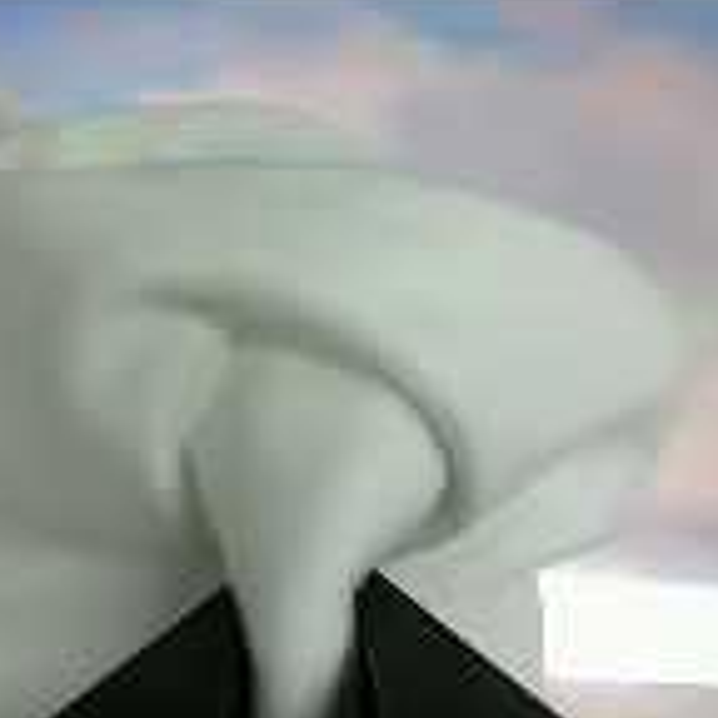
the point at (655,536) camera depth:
35.8 cm.
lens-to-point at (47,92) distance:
37.6 cm.
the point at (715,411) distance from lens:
37.5 cm.
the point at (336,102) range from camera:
39.4 cm.
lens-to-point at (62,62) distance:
38.5 cm.
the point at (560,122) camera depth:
40.3 cm.
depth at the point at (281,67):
39.7 cm.
